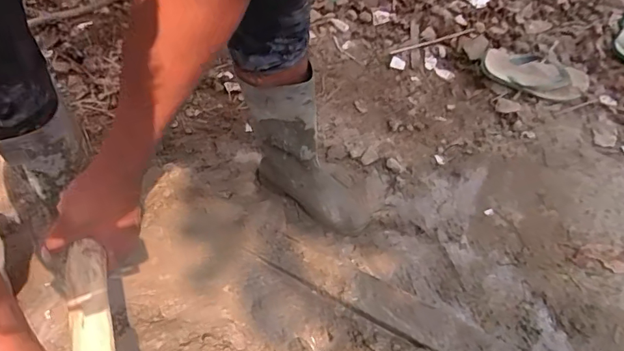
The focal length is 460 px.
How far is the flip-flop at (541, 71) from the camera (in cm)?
118.2
